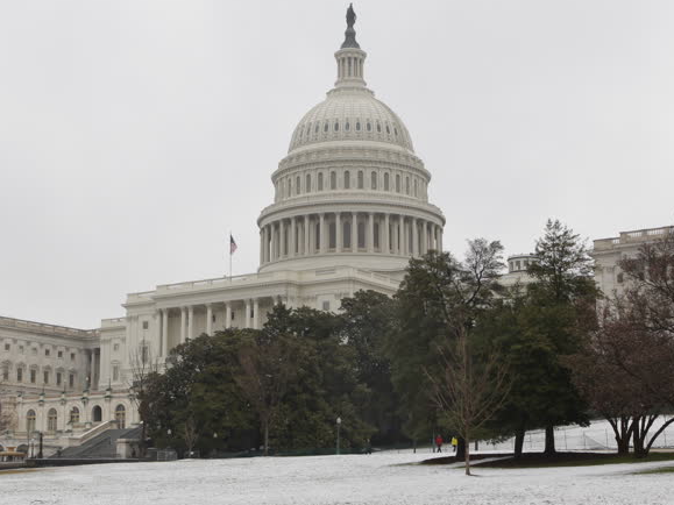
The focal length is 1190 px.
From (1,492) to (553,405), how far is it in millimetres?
24670

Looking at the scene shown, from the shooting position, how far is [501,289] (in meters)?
62.9

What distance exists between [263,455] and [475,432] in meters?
29.1

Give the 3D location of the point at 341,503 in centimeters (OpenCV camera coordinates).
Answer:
(12, 633, 2986)

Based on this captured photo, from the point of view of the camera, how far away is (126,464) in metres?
68.8

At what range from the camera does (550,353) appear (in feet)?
171

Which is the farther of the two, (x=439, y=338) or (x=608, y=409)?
(x=439, y=338)

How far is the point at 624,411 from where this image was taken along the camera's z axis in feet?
166

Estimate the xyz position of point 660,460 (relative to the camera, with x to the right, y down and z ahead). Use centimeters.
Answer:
(1300, 835, 4768)

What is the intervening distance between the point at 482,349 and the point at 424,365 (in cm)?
539

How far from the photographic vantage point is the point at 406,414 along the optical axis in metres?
64.5

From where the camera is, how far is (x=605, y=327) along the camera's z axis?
48.0 meters

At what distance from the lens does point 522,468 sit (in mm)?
48802

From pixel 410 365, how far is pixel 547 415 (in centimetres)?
1132

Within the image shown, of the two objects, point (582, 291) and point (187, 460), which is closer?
point (582, 291)

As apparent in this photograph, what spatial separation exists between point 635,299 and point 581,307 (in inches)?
136

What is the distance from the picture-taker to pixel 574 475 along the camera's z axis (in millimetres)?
39378

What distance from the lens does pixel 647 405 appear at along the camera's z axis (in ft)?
156

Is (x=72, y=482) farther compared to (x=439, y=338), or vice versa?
(x=439, y=338)

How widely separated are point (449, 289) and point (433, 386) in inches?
248

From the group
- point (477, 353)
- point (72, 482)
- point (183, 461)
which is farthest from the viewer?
point (183, 461)

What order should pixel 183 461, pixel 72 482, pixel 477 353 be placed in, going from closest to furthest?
pixel 72 482 < pixel 477 353 < pixel 183 461

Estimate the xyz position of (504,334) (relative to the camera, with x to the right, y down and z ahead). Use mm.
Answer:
(7669, 3756, 54281)
